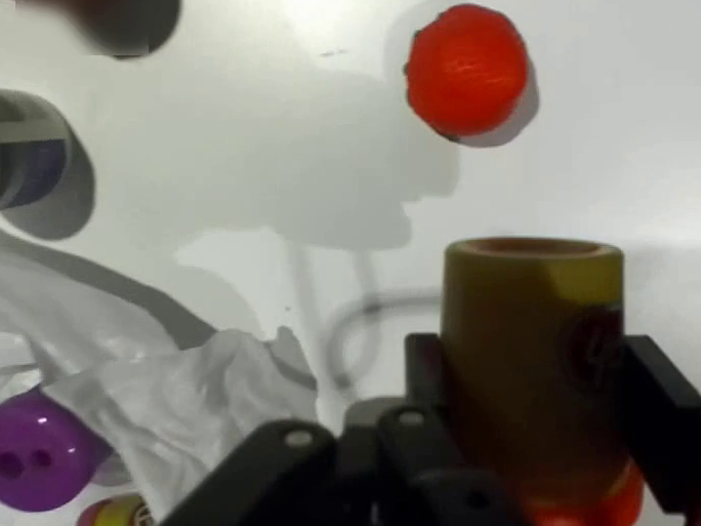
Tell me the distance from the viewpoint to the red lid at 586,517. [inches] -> 5.8 in
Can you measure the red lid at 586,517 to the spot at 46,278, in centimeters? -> 21.1 cm
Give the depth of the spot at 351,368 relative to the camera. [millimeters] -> 329 mm
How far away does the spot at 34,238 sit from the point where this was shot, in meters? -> 0.335 m
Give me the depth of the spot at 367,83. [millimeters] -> 304 mm
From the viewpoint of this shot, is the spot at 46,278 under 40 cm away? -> Yes
